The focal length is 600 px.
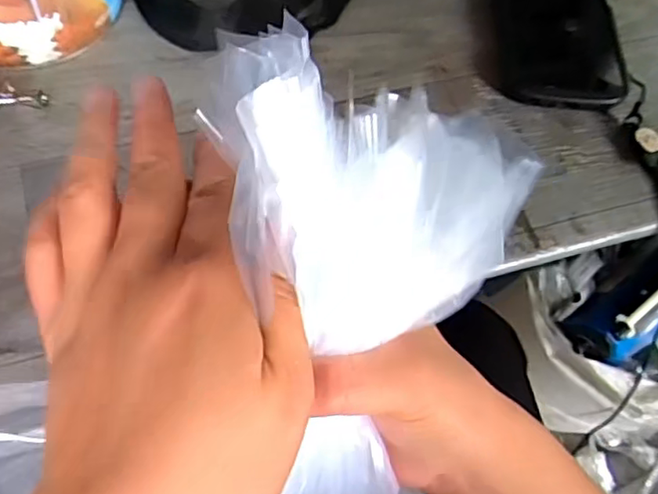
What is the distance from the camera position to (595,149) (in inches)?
15.10

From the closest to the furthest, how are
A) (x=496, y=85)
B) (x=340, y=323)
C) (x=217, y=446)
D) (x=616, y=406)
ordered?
(x=217, y=446), (x=340, y=323), (x=496, y=85), (x=616, y=406)

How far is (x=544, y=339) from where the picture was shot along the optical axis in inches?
30.82

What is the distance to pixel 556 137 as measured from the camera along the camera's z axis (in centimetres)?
38.6

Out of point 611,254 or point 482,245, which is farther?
point 611,254

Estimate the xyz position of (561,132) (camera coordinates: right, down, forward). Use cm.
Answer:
(14.5, -7.1, 38.8)

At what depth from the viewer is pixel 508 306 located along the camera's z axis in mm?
821

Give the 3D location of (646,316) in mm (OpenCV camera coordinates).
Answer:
(375, 83, 733)

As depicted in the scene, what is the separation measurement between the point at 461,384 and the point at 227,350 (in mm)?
105

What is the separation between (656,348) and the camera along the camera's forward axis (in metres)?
0.756

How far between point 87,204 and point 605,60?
35.4 cm

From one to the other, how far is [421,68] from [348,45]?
5.0 cm

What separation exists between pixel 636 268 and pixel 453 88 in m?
0.485

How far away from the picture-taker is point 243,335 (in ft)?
0.526

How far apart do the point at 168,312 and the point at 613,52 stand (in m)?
0.372

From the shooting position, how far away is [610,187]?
36.9cm

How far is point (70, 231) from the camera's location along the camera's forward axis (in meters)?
0.191

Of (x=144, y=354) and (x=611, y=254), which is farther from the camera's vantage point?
(x=611, y=254)

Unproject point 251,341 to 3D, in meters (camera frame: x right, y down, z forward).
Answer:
(-0.021, 0.026, 0.160)

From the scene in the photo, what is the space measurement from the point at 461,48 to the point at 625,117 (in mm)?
112

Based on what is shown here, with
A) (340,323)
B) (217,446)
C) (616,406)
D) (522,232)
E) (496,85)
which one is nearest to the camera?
(217,446)

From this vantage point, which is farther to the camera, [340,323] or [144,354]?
[340,323]

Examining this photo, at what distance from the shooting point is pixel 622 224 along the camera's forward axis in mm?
363
